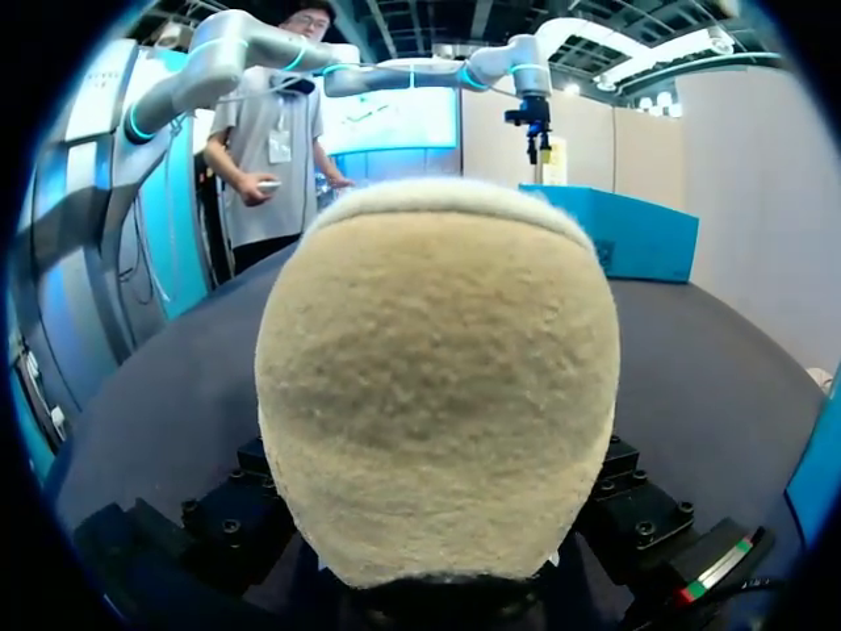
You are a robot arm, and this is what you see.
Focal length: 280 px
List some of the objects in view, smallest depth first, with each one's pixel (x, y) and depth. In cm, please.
blue box: [634, 238]; 35.9 cm
display screen: [421, 117]; 146.4 cm

